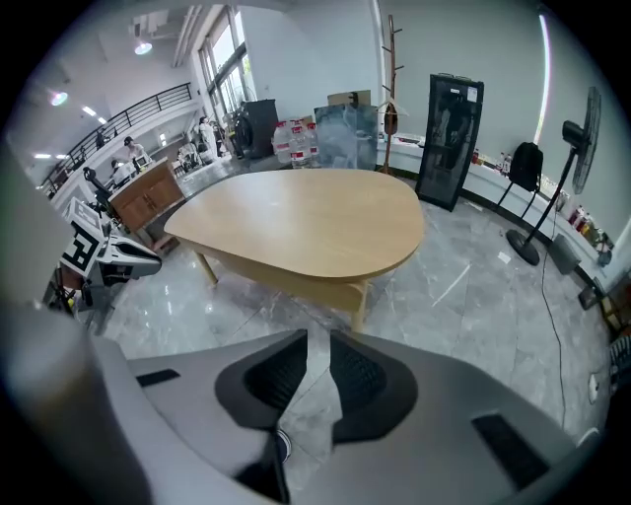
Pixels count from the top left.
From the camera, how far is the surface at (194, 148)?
About 3411 mm.
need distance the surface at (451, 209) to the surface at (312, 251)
The distance is about 1495 mm.
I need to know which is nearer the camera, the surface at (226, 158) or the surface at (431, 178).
That would be the surface at (431, 178).
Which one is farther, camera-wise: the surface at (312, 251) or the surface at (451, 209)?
The more distant is the surface at (451, 209).
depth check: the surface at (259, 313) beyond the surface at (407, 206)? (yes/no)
yes
